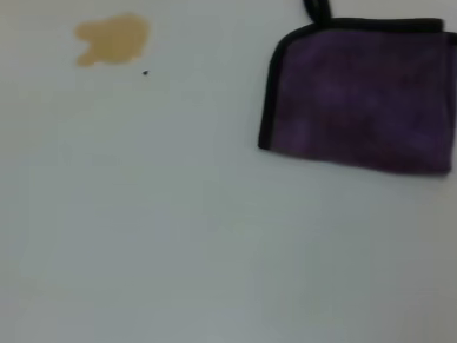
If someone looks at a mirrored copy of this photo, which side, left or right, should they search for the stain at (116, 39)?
right
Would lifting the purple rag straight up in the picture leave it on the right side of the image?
yes
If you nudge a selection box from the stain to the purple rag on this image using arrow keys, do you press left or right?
right
